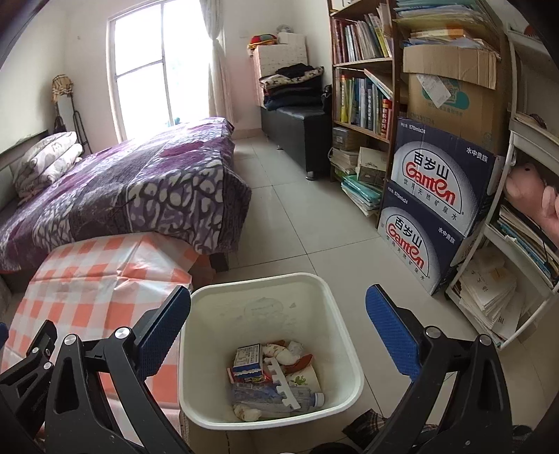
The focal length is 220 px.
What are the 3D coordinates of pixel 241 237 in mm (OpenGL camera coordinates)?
(-152, -42, -853)

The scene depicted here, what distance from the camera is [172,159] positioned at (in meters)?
0.626

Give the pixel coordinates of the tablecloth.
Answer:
(86, 287)

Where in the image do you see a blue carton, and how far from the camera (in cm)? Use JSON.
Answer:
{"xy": [247, 360], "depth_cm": 37.4}

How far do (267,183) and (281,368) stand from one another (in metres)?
1.028

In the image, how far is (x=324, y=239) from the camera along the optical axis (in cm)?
81.7

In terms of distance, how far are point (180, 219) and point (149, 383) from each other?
15.49 inches

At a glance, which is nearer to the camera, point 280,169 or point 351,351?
point 351,351

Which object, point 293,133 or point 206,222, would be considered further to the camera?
point 293,133

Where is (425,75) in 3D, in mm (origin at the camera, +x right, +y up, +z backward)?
(404, 419, -379)

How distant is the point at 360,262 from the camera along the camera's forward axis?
705mm

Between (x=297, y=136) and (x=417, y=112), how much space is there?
0.759m

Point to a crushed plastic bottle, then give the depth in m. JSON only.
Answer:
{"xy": [272, 395], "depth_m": 0.321}

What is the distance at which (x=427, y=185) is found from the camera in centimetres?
52.1

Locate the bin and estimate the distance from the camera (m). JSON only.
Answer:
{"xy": [262, 283], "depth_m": 0.333}

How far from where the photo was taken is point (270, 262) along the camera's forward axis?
2.397ft

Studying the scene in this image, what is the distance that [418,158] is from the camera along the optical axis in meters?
0.529

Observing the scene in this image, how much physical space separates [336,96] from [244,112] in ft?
5.229

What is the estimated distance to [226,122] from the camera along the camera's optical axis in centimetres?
146.3

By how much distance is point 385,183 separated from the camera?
0.730 m

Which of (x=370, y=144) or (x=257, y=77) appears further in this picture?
(x=257, y=77)

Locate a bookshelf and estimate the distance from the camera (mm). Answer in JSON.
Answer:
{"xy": [363, 97], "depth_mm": 777}
